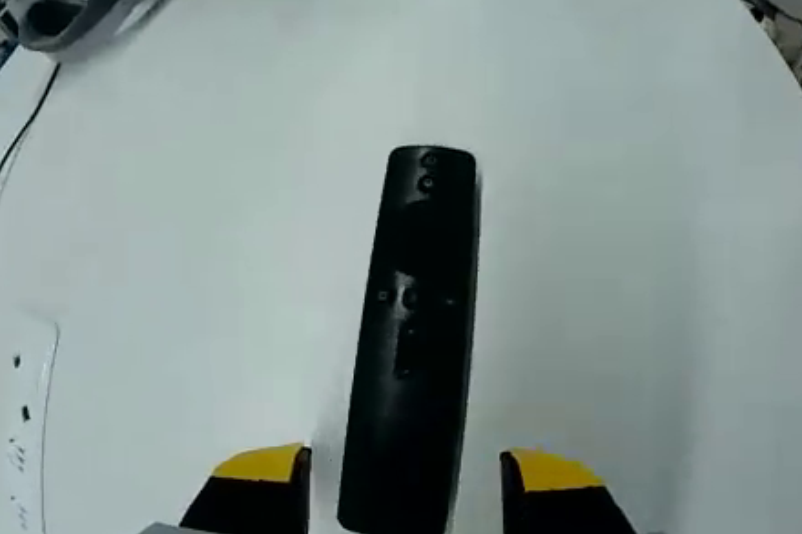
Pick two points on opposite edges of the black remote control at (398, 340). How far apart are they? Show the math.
Physical size ≈ 3.7 cm
Endpoints: (360, 336), (468, 349)
Apparent size = √((468 − 360)² + (349 − 336)²) = 109 px
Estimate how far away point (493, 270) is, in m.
0.150
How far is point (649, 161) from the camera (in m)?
0.168
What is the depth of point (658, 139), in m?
0.174
